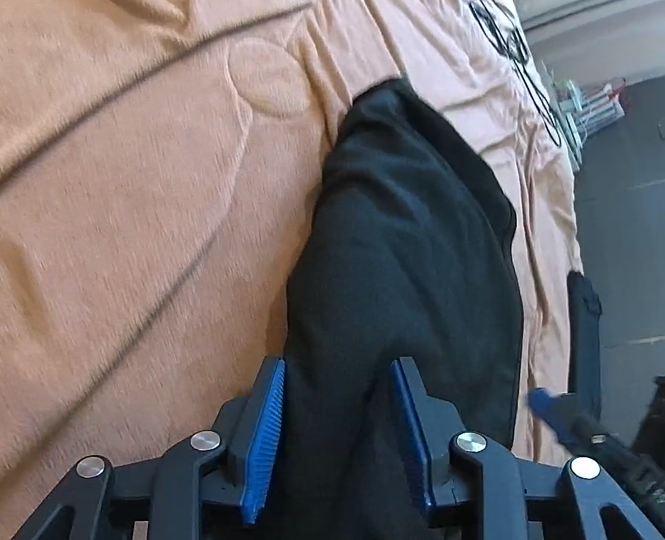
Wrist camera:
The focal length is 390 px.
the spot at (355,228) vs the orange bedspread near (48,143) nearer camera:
orange bedspread near (48,143)
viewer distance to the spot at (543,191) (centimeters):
56.5
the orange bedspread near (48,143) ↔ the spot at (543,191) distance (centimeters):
64.9
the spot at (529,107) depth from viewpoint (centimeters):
55.4
